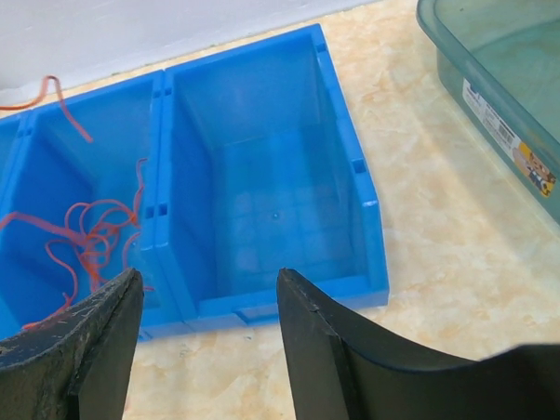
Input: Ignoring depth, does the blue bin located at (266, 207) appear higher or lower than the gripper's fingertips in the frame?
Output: Higher.
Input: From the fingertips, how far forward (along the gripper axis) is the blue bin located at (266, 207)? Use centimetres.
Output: 19.1 centimetres.
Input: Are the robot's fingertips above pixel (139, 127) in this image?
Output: No.
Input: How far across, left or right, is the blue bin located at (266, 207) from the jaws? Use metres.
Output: Right by 0.050 metres.
